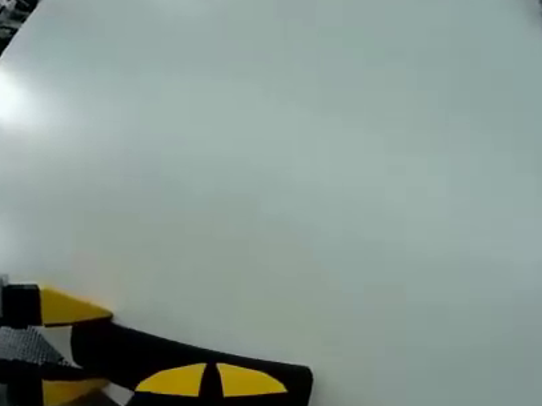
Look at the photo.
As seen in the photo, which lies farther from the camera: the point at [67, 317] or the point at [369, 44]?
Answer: The point at [369, 44].
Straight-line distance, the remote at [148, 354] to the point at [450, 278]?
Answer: ~16.6 cm.
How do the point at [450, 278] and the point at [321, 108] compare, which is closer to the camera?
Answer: The point at [450, 278].
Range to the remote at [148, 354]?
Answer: ~12.4 cm.
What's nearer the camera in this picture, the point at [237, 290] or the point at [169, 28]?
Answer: The point at [237, 290].
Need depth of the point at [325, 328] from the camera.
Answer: ~12.6 cm.
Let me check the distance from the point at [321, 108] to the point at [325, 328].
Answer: ~12.0 cm.
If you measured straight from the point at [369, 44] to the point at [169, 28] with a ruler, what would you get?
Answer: ~17.1 cm.
